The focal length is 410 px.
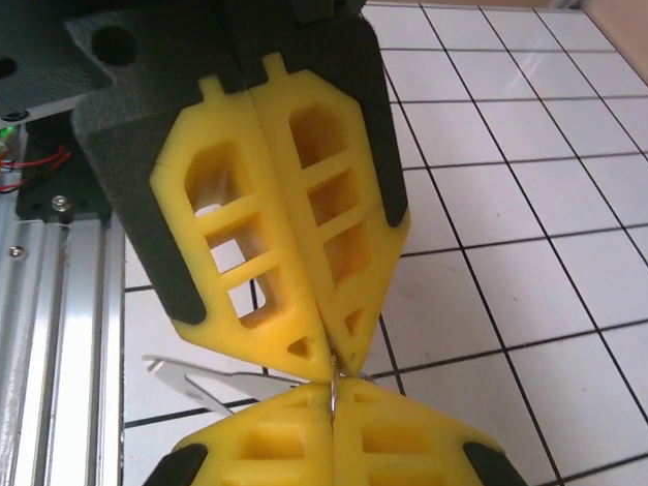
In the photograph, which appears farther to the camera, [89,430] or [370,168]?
[89,430]

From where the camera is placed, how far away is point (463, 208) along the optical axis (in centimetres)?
41.5

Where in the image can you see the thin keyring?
[333,382]

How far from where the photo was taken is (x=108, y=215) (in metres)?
0.342

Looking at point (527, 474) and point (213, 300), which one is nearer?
point (213, 300)

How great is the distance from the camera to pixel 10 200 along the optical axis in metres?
0.336

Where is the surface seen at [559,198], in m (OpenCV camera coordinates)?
(0.258, -0.049, 0.446)

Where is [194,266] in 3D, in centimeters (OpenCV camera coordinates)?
(-2.1, 0.4, 6.7)

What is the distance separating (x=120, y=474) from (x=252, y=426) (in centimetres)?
24.7

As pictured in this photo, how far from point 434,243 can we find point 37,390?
335 mm

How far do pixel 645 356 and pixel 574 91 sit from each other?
368 millimetres

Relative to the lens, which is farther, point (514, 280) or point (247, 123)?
point (514, 280)

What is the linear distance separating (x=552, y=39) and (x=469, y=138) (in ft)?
0.968

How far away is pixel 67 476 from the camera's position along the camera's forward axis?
0.249 metres

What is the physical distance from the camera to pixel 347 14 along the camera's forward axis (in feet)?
0.227

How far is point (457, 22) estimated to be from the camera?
0.596 meters

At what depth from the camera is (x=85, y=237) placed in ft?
1.090

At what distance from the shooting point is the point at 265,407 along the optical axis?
0.245 feet
